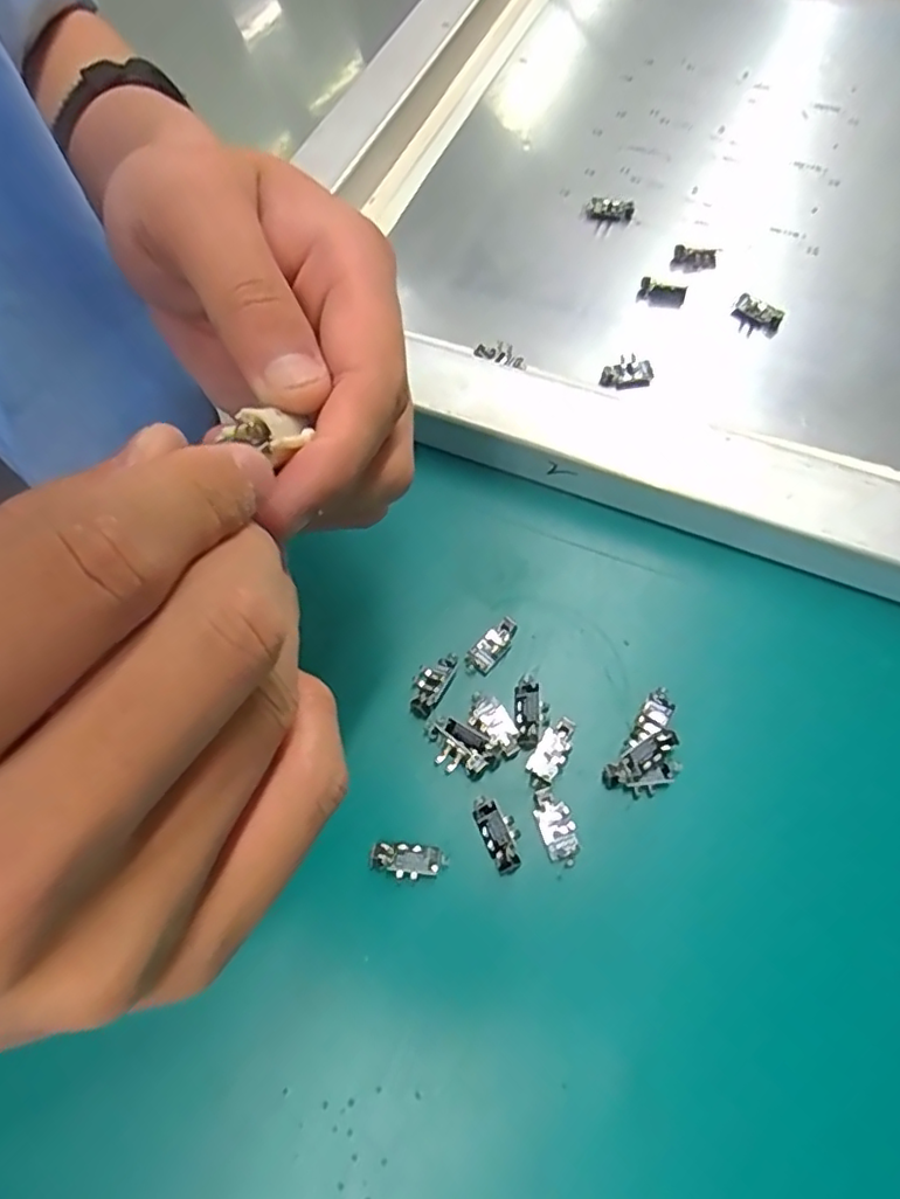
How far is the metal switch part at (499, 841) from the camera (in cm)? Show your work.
Edges: (482, 797), (514, 871)
True size: about 2.8 cm
Size in the image = sqrt((514 - 482)^2 + (871 - 797)^2) = 81 px
Focal length: about 680 px
Distance from the camera = focal length * true size / size in the image = 680 * 2.8 / 81 = 23.5 cm
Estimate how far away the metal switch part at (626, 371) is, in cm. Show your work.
Edges: (599, 379), (653, 372)
True size: about 2.6 cm
Size in the image = sqrt((653 - 599)^2 + (379 - 372)^2) = 54 px
Distance from the camera = focal length * true size / size in the image = 680 * 2.6 / 54 = 32.7 cm
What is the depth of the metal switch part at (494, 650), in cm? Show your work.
Edges: (514, 622), (472, 670)
True size: about 2.5 cm
Size in the image = sqrt((514 - 472)^2 + (670 - 622)^2) = 64 px
Distance from the camera = focal length * true size / size in the image = 680 * 2.5 / 64 = 26.6 cm
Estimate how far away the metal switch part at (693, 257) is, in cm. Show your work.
Edges: (671, 258), (716, 264)
True size: about 2.4 cm
Size in the image = sqrt((716 - 671)^2 + (264 - 258)^2) = 45 px
Distance from the camera = focal length * true size / size in the image = 680 * 2.4 / 45 = 36.3 cm
